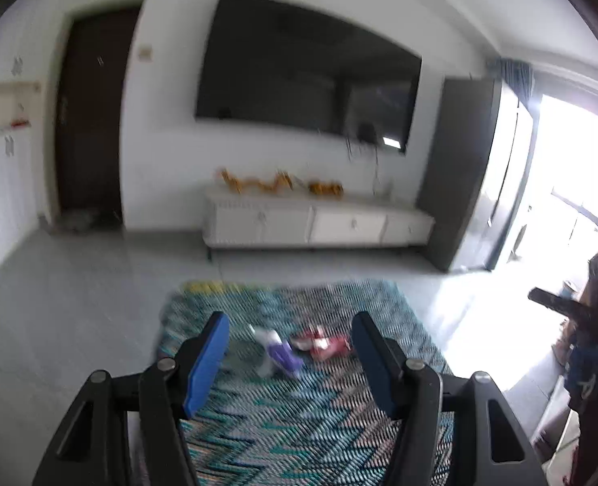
What distance separates pixel (223, 275) from the camera?
~132.8 cm
What is the distance between the crumpled red wrapper at (321, 343) and the teal zigzag rug at (294, 430), measured point to point?
~17.1 cm
Is pixel (308, 386) more remote from the camera than the crumpled red wrapper at (321, 343)? (Y/N)
N
What's the range from the camera to pixel (354, 415)?
~32.7 cm
I need to know which is nearer the camera, pixel (470, 175) or the teal zigzag rug at (294, 430).
the teal zigzag rug at (294, 430)
Find which of pixel (211, 447) and pixel (474, 143) lies farther from the camera.
pixel (474, 143)
From where this photo was taken, how far away is pixel (140, 120)?
~114.7 cm
